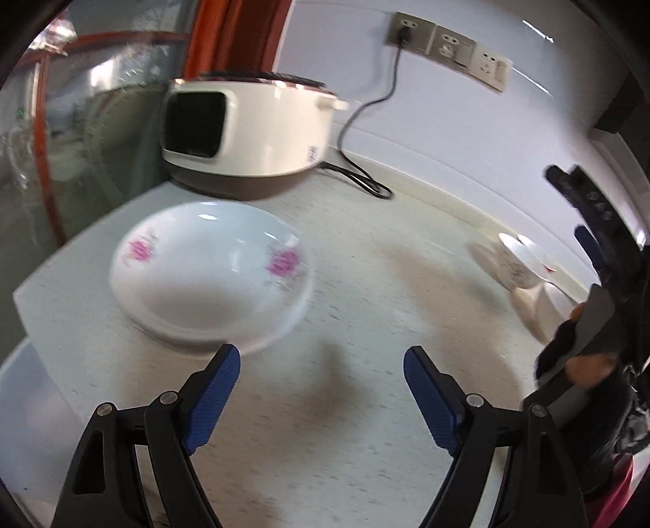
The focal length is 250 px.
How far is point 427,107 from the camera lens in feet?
1.24

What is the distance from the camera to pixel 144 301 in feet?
0.48

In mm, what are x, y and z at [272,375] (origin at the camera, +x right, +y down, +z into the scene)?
(-32, 64, 155)

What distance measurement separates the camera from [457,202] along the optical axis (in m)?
0.46

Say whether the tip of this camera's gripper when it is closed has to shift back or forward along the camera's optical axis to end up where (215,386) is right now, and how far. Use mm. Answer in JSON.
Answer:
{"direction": "back", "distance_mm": 50}

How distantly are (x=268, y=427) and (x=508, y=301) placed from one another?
0.36m

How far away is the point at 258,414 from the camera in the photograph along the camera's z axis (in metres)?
0.13

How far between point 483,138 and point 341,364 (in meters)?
0.51

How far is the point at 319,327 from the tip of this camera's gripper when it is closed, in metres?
0.06

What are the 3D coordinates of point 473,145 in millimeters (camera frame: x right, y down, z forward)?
(315, -275, 390)

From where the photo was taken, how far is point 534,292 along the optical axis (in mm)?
352

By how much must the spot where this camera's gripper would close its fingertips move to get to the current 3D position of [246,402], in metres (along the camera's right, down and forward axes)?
(-0.046, 0.042, 0.006)

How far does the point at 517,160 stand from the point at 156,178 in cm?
86.0

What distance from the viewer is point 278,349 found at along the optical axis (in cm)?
17.1

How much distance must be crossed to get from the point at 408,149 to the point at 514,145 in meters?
0.25

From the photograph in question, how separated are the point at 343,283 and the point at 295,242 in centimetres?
6.5

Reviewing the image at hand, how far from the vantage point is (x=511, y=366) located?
20.4 centimetres

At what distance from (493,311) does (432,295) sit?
10.4 cm

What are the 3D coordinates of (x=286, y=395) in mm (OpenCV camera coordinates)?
(-22, 75, 147)

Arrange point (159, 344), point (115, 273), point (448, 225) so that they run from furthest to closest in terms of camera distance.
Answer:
1. point (448, 225)
2. point (159, 344)
3. point (115, 273)

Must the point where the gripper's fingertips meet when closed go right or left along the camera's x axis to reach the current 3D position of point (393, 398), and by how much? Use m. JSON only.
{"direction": "right", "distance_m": 0.053}

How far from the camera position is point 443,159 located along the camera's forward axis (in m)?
0.43

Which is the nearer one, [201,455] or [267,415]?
[201,455]

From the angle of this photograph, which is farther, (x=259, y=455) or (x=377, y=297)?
(x=377, y=297)

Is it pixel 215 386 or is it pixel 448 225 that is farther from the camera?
pixel 448 225

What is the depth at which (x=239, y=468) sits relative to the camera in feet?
0.34

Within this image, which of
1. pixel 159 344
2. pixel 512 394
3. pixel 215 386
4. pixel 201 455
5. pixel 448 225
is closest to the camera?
pixel 215 386
